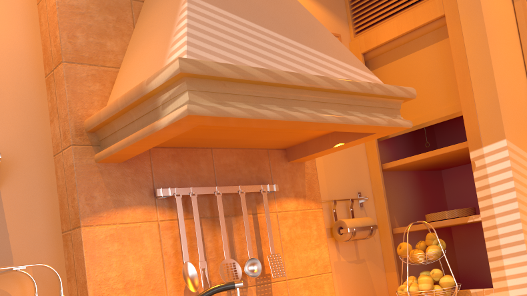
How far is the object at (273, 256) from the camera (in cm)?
211.9
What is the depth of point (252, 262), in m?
2.046
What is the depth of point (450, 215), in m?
2.665
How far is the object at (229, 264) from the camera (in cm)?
199.0
